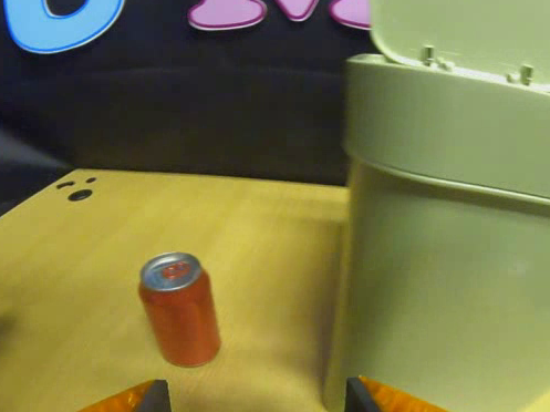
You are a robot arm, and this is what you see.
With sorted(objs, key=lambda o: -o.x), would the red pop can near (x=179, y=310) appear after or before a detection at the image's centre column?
after
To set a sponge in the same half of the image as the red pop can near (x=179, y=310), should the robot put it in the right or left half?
left
